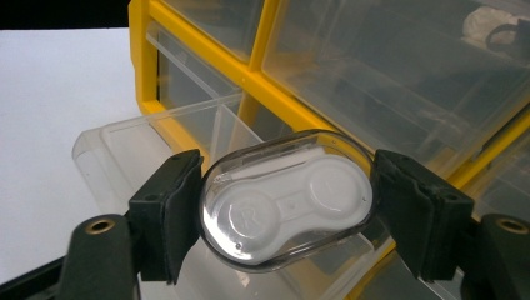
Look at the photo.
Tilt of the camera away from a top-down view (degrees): 50
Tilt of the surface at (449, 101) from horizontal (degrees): 89
